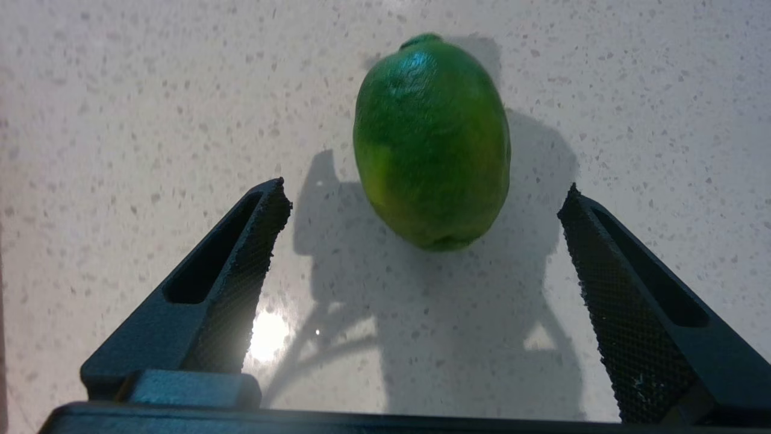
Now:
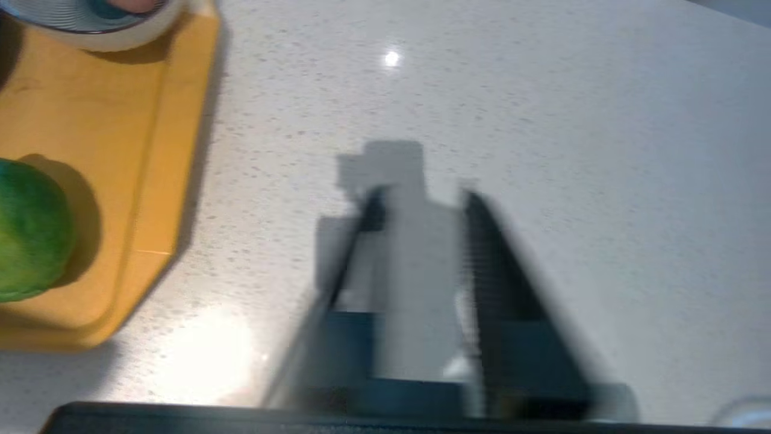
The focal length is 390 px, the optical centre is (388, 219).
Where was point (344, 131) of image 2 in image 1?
[216, 180]
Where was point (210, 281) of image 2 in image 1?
out of view
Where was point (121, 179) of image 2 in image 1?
out of view
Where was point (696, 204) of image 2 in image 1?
out of view
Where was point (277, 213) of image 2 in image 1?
hidden
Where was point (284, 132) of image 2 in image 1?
[107, 208]
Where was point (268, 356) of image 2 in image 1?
out of view
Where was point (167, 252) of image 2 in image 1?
out of view
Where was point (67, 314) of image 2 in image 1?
out of view
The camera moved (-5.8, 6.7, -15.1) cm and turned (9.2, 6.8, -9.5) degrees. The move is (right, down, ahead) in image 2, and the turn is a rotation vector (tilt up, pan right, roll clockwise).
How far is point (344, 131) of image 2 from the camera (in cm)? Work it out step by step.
In image 1: (216, 180)
Lens distortion: small
Without the rotation = (216, 180) rotated by (-9.2, -6.8, 9.5) degrees = (164, 209)
Parallax in x = 164 - 344 = -180 px
Pixels from centre = 164 - 388 = -224 px
Depth = (focal length * move right - pixels from centre * move ahead) / parallax = (390 * (-5.8) - (-224) * (-15.1)) / (-180) = (-2262 - 3382.4) / (-180) = -5644.4 / (-180) = 31.4 cm
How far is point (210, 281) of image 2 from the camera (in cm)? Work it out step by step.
In image 1: out of view, so can't triangulate
Depth by eye ≈ 27.8 cm
